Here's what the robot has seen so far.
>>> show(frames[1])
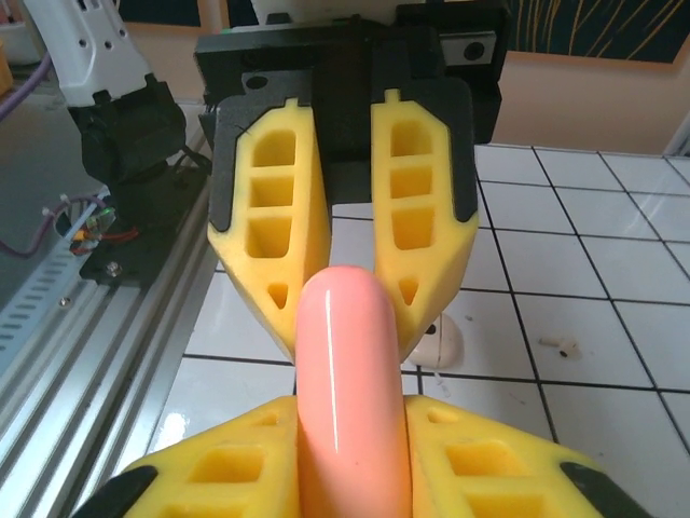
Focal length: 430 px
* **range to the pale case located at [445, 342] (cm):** 36
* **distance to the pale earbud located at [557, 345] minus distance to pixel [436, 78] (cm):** 27
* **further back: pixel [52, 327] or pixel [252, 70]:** pixel [52, 327]
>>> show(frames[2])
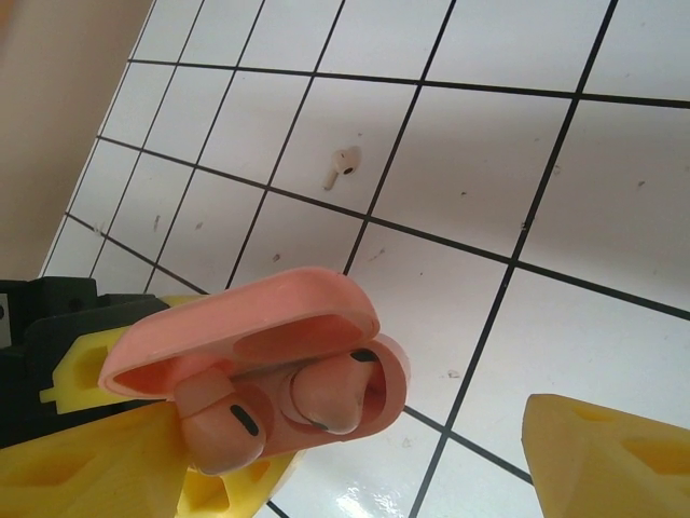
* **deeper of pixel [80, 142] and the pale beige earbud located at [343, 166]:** pixel [80, 142]
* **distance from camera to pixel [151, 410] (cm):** 8
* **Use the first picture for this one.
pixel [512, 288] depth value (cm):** 43
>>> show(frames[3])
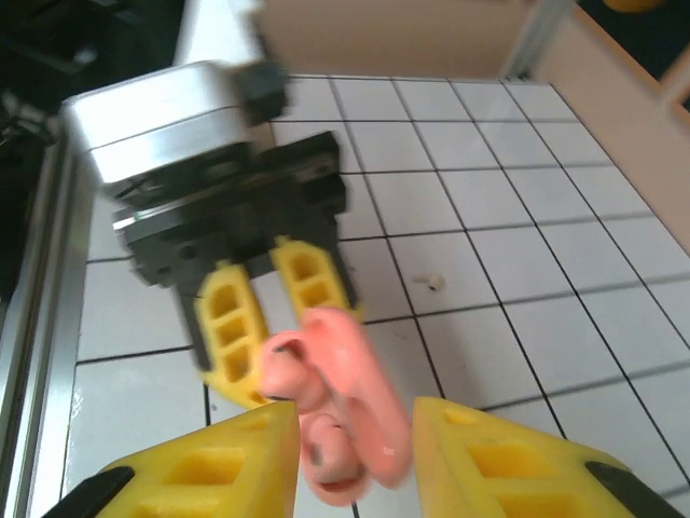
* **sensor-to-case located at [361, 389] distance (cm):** 13
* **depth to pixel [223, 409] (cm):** 34
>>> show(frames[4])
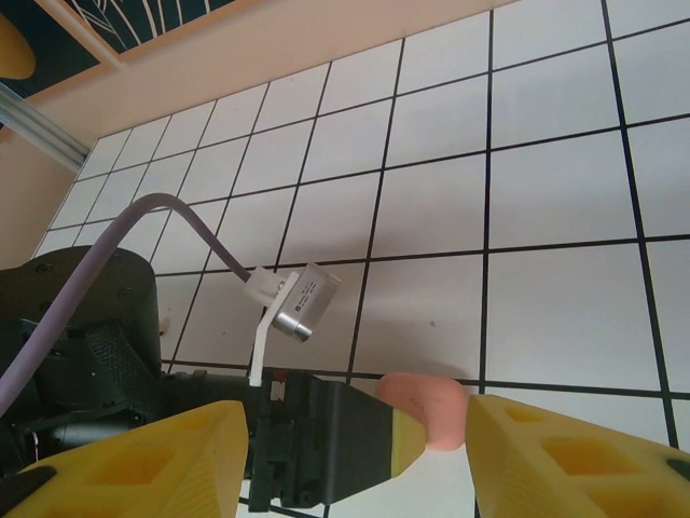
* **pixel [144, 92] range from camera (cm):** 66
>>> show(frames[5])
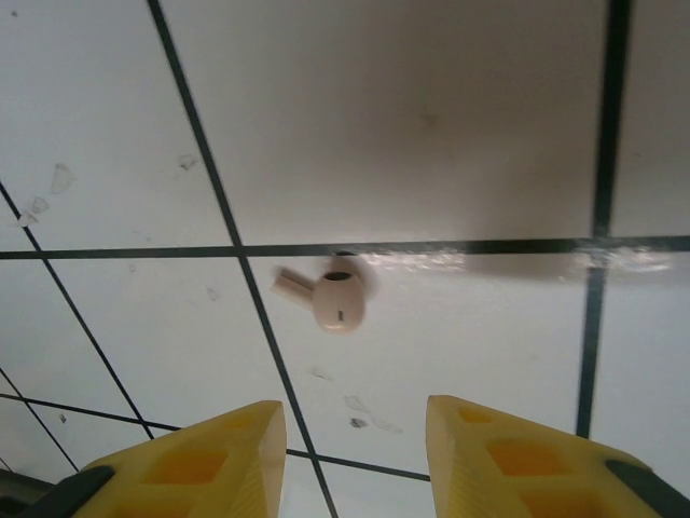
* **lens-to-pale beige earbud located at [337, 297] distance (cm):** 12
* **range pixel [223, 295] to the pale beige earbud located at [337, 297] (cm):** 5
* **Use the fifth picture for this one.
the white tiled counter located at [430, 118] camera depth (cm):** 10
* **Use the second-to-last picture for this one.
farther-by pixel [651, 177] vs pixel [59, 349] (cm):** 13
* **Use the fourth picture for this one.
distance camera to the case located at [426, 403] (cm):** 27
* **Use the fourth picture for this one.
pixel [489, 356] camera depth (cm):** 29
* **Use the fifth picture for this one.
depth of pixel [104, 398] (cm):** 22
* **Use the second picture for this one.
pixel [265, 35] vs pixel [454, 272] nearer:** pixel [454, 272]
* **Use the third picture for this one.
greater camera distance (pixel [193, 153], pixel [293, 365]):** pixel [293, 365]
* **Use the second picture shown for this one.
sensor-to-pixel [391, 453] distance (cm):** 25
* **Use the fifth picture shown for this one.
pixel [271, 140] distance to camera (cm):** 11
